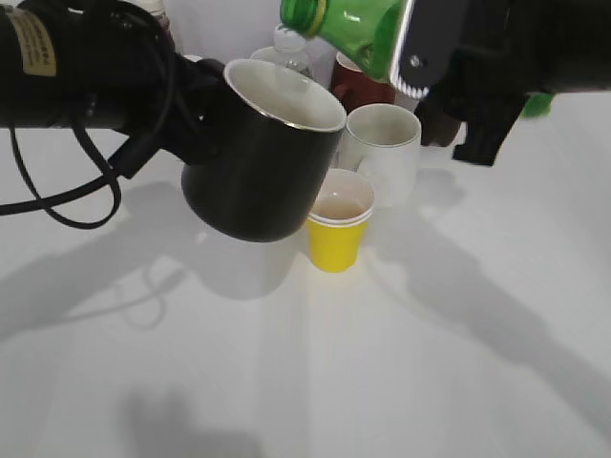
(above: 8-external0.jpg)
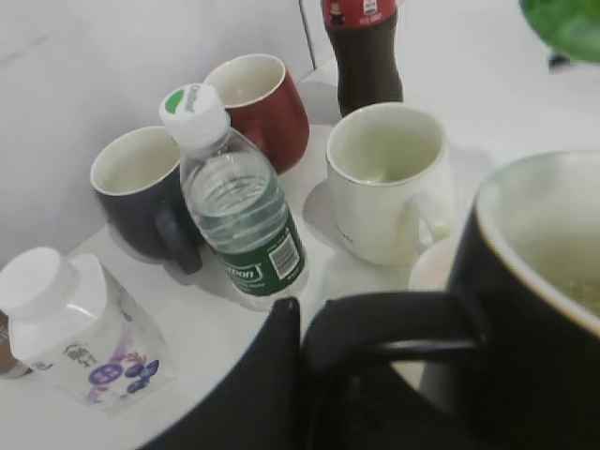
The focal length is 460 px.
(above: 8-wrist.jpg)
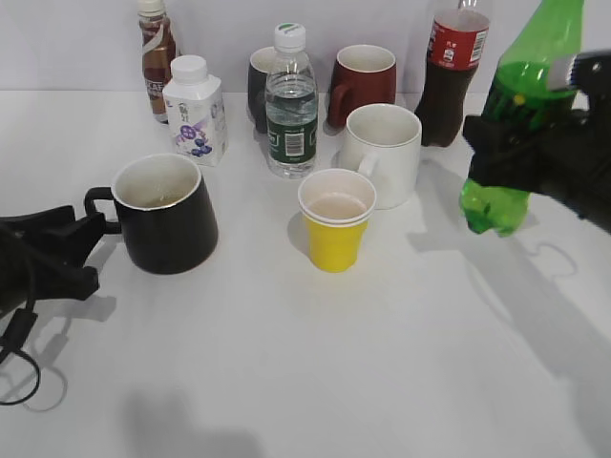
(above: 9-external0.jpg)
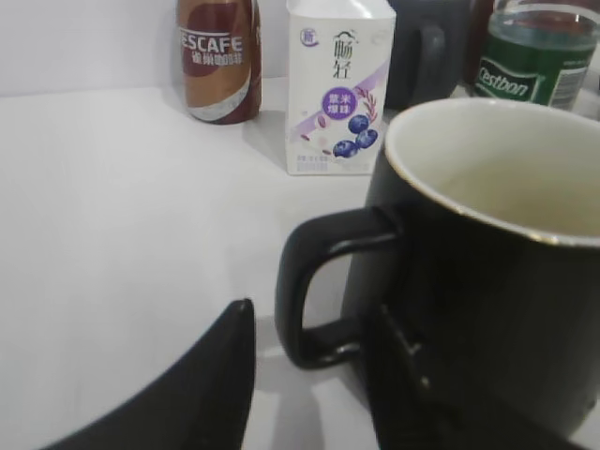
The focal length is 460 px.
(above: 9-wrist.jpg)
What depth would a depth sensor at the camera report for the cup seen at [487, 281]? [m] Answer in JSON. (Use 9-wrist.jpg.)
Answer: {"answer_m": 0.109}
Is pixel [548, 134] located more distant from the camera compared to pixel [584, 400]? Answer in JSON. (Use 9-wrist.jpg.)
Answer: {"answer": true}
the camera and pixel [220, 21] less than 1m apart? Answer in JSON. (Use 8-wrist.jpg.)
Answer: {"answer": true}
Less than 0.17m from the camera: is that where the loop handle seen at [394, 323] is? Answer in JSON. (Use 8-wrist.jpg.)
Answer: {"answer": true}
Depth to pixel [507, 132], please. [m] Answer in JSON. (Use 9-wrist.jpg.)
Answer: {"answer_m": 0.161}
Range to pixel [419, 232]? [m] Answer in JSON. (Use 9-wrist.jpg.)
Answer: {"answer_m": 0.117}
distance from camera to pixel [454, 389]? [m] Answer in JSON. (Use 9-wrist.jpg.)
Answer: {"answer_m": 0.077}
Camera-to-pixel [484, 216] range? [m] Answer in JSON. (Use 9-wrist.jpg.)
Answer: {"answer_m": 0.105}
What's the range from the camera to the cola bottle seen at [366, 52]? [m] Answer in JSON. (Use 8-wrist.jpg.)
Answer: {"answer_m": 0.386}
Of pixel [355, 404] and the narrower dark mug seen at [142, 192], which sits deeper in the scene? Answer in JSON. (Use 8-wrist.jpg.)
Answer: {"answer": "narrower dark mug seen at [142, 192]"}
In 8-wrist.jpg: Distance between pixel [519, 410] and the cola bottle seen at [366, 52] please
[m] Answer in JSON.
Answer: {"answer_m": 0.351}
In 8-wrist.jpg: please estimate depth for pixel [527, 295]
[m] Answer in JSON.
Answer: {"answer_m": 0.074}
